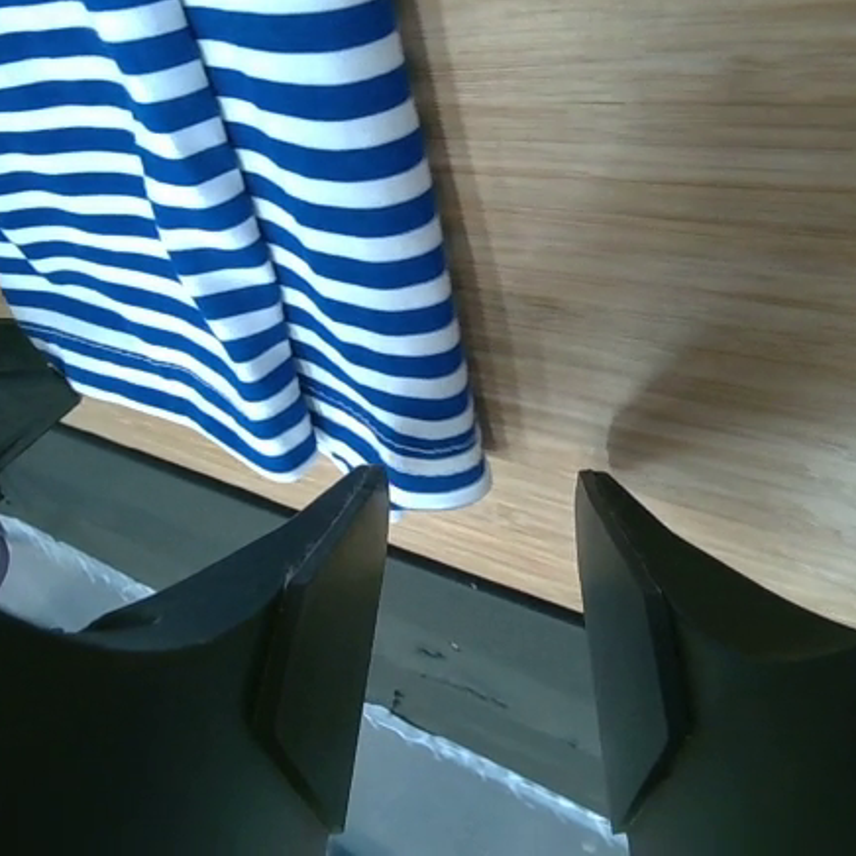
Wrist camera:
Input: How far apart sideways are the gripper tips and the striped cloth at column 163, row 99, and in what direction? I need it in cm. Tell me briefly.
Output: Estimate: 5 centimeters to the left.
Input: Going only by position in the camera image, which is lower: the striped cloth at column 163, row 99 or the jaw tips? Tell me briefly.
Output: In the camera image, the jaw tips appear lower than the striped cloth at column 163, row 99.
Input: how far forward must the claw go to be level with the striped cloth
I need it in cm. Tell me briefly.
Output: About 3 centimeters.
